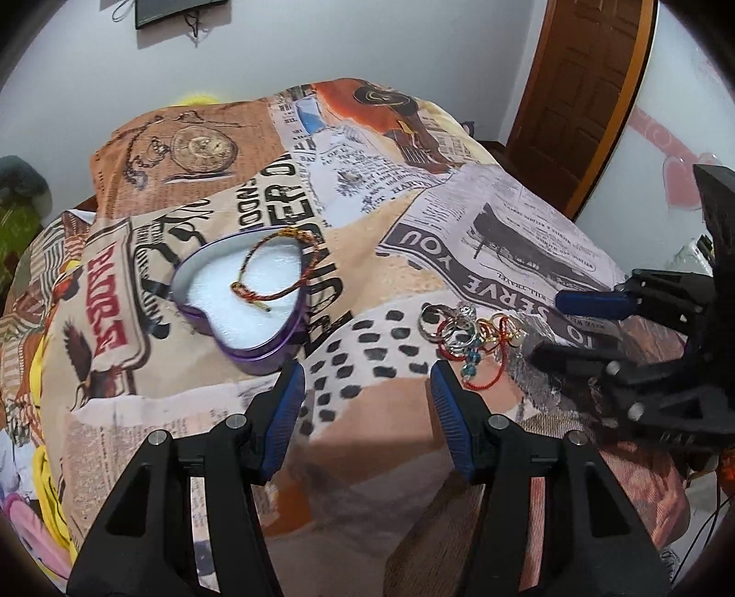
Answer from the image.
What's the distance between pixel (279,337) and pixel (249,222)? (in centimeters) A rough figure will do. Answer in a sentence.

Measured in 3D, the distance from pixel (279,337) to pixel (249,222) is 14 cm.

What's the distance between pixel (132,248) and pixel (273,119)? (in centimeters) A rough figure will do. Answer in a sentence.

Measured in 3D, the distance from pixel (132,248) to pixel (273,119) is 50 cm.

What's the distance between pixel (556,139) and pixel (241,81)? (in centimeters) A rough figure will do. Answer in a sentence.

Measured in 3D, the distance from pixel (556,139) to pixel (241,81) is 189 cm.

